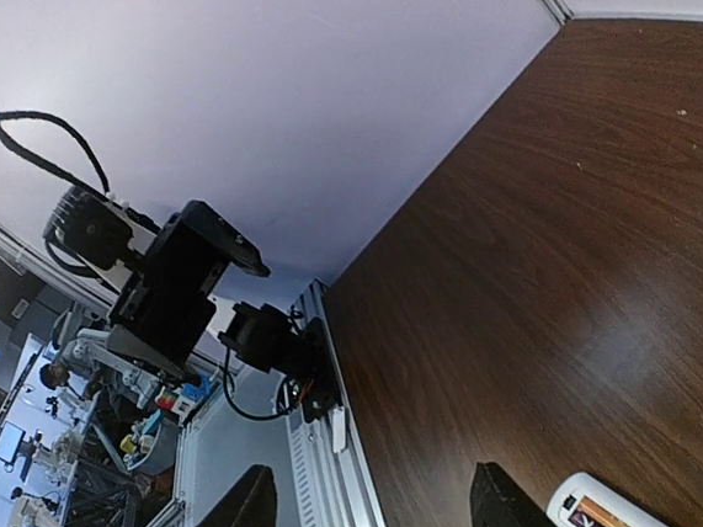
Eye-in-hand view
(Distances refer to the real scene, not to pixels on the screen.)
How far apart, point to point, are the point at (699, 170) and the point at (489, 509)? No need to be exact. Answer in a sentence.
The estimated distance from the point at (489, 509) to the point at (699, 170) is 39cm.

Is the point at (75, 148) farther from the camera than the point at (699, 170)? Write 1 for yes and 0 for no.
1

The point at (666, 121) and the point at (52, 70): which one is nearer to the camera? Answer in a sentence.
Between the point at (52, 70) and the point at (666, 121), the nearer to the camera turns out to be the point at (666, 121).

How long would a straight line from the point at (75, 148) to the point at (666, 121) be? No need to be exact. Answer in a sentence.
The 3D distance between the point at (75, 148) and the point at (666, 121) comes to 86cm.

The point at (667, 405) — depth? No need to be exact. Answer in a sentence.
Relative to the camera, the point at (667, 405) sits at a depth of 23cm.

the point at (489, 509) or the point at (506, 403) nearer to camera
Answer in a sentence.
Checking the point at (489, 509) against the point at (506, 403), the one with less depth is the point at (489, 509).

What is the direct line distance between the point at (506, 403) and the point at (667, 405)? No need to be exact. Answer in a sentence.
Measured point to point, the point at (506, 403) and the point at (667, 405) are 15cm apart.

